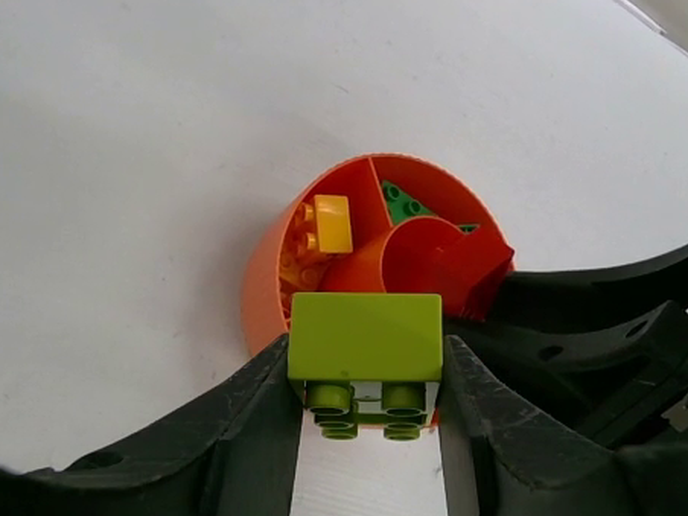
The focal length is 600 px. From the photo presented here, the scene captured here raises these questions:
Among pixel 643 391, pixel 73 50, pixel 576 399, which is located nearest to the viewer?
pixel 643 391

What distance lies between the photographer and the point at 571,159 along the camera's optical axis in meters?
0.53

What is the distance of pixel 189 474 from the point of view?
0.220 ft

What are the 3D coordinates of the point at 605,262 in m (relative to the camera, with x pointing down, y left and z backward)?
(0.004, -0.234, -0.515)

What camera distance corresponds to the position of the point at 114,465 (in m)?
0.07

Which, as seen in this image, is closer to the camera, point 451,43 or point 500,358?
point 500,358

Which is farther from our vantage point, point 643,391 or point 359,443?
point 359,443

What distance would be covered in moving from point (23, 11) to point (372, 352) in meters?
0.35

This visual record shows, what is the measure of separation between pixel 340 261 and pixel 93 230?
14.1 cm

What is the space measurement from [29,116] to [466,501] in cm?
34.6

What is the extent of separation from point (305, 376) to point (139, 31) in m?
0.34

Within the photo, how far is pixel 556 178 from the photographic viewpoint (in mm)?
514

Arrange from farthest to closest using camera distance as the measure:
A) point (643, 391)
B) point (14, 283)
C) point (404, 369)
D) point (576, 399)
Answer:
point (14, 283) > point (576, 399) > point (643, 391) > point (404, 369)

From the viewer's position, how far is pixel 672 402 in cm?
15.3

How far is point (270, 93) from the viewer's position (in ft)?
1.36

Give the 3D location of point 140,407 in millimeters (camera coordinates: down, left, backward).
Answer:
(82, 111, -333)

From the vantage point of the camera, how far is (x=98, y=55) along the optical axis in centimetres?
37.3

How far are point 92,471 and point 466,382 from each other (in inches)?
2.44

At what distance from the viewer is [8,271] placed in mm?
324

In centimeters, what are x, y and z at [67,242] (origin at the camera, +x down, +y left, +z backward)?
(-0.8, 15.1, -34.0)

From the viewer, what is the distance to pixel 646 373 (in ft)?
0.51

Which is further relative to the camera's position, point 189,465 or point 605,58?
point 605,58

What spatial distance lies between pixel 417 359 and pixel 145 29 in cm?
34.7
